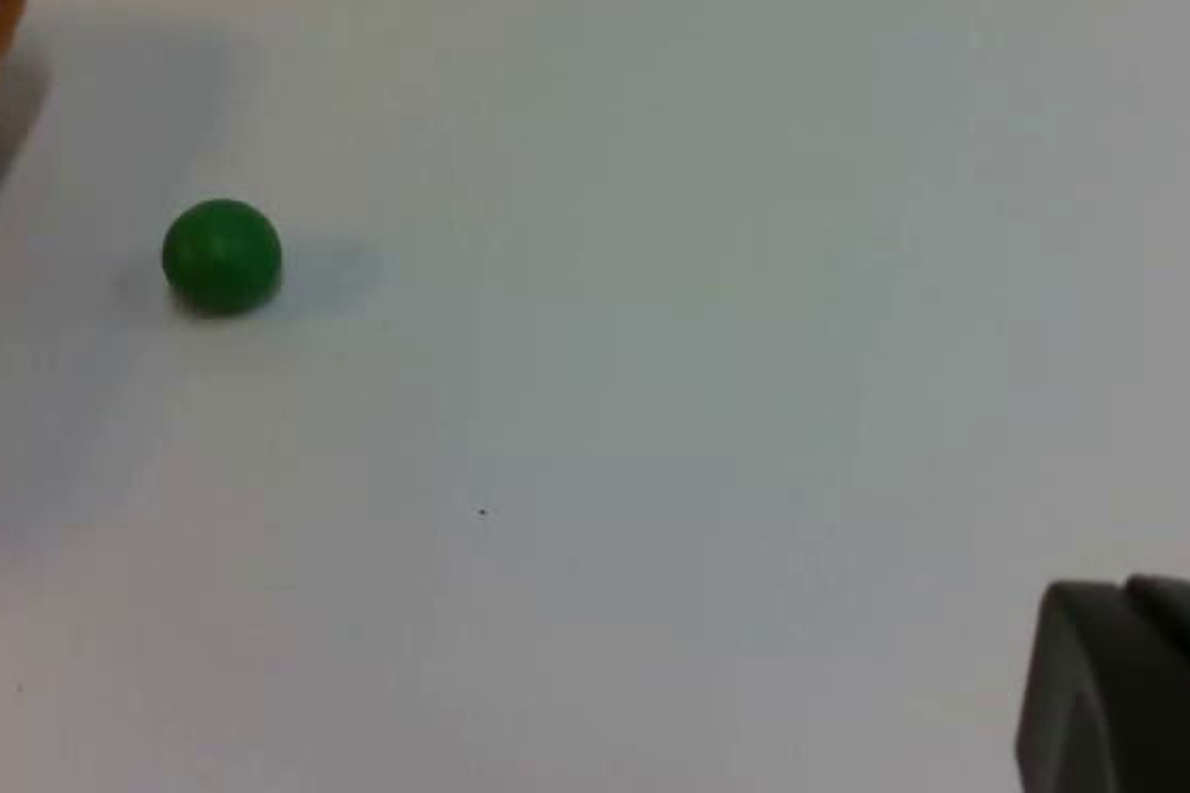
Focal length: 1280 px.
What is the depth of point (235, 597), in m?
0.432
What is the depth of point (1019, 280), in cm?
52.0
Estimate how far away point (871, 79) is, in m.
0.605
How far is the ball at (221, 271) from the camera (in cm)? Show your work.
True size ≈ 4.6 cm
Edges: (221, 199), (221, 316)
Size in pixels = 316 - 199 = 117 px
Distance from the camera = focal length × true size / size in pixels = 1280 × 4.6 / 117 = 50.3 cm
